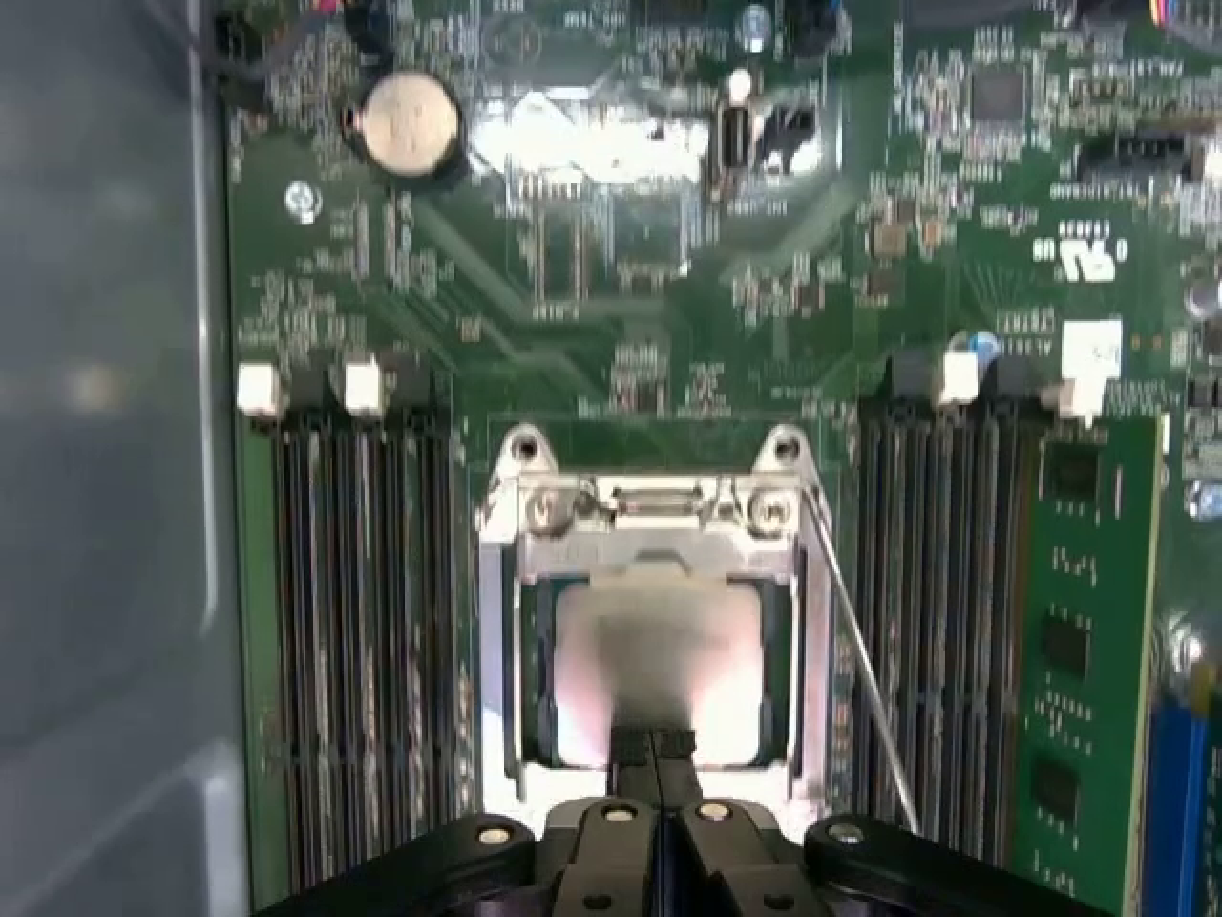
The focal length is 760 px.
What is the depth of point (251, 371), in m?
0.143
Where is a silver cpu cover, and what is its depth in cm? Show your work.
Pixel: (652, 600)
Edge pixels: (480, 631), (831, 631)
Span in the image = 831 - 480 = 351 px
True span: about 7.6 cm
Distance = focal length * true span / span in the image = 760 * 7.6 / 351 = 16.5 cm
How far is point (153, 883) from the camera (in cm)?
14.1
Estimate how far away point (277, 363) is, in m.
0.161
